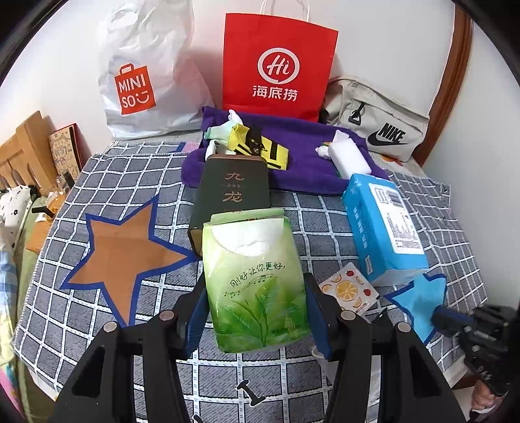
(1) Does the width of the green tissue pack exceed 9.3 centimetres?
Solution: no
(2) Which sits further from the lens, the orange star or the green tissue pack?
Solution: the orange star
(3) The green tissue pack at (255, 288) is how far from the orange star at (125, 253)?
Solution: approx. 19.4 centimetres
